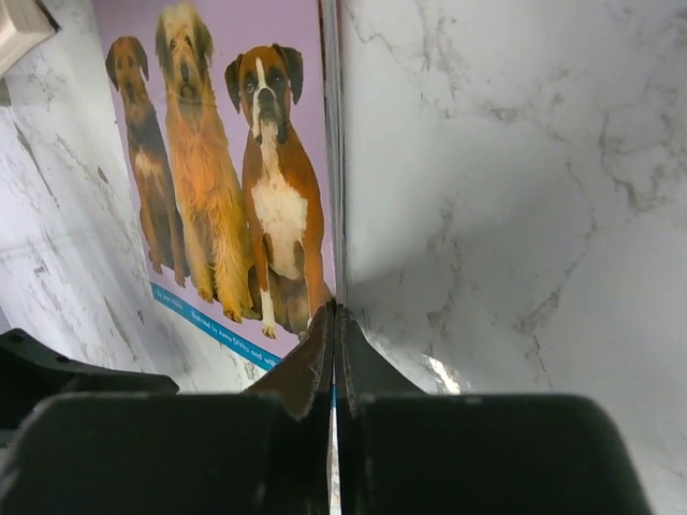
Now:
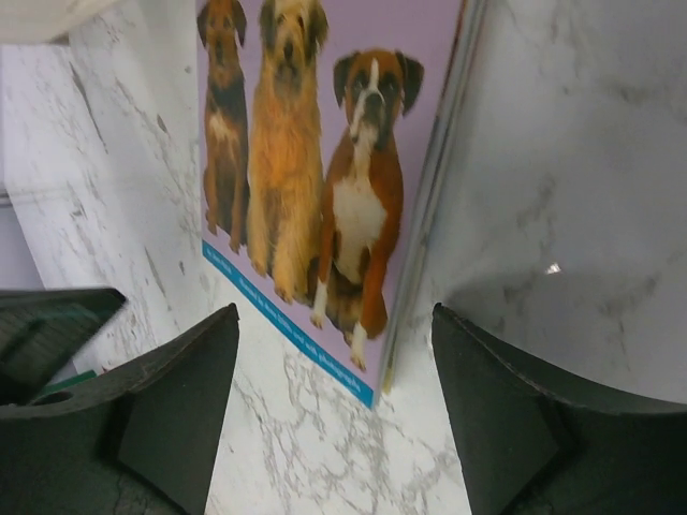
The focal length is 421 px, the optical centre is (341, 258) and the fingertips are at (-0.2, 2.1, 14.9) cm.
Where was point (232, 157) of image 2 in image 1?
[160, 190]
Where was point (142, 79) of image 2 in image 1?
[79, 134]
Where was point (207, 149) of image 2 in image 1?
[138, 188]
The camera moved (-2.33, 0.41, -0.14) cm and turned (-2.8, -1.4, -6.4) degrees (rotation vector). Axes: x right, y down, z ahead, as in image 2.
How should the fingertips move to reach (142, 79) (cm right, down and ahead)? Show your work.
Match in image 1: (79, 134)
Lens distortion: small
With the camera's turn undone = (79, 134) rotated by (2.8, 1.4, 6.4) degrees = (105, 85)
Disparity in x = 105 - 142 = -37 px
Pixels from centre = 105 - 341 = -236 px
Depth = (focal length * move right - pixels from centre * move ahead) / disparity = (421 * (-2.33) - (-236) * (-0.14)) / (-37) = (-980.93 - 33.04) / (-37) = -1013.97 / (-37) = 27.4 cm
Right of the camera ≈ -13.1 cm
Down from the camera ≈ -11.7 cm
From the fingertips = (right, down, depth) - fingertips = (-13.1, -11.7, 27.4) - (-0.2, 2.1, 14.9) = (-12.9, -13.8, 12.5) cm
Between the fingers? no
